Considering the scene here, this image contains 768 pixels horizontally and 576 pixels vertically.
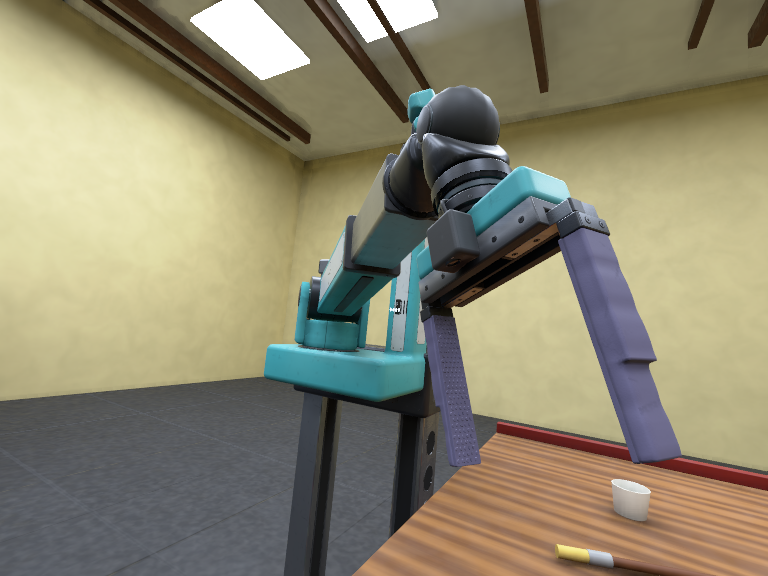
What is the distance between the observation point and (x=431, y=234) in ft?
0.90

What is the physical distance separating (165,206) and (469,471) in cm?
589.1

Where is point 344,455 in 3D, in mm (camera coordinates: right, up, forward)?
(-350, -1484, 3203)

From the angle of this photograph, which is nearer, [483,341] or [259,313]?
[483,341]

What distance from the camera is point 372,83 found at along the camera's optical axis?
4.85 m

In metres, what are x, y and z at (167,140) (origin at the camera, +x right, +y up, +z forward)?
(-3.191, 2.174, 5.329)

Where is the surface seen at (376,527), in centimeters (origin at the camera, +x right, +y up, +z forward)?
(-4.3, -138.9, 209.7)

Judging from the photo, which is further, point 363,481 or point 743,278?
point 743,278

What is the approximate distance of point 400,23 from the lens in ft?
13.31

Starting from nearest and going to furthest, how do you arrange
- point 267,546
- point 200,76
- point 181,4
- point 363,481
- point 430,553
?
point 430,553, point 267,546, point 363,481, point 181,4, point 200,76

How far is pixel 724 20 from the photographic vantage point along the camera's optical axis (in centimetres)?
371.7

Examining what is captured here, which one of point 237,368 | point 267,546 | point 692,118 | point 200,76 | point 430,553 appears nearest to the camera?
point 430,553

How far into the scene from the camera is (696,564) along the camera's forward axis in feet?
1.72

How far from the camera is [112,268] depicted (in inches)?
187.18

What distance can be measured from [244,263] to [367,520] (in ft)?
17.65

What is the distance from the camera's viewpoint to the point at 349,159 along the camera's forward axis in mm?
7302

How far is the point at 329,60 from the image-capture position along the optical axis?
4801 mm

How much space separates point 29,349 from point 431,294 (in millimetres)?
5550

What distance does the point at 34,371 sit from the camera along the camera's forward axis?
13.469 feet

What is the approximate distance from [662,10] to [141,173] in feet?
21.22

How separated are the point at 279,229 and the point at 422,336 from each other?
22.495 feet

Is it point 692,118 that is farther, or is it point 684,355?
point 692,118

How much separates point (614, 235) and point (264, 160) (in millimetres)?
6035
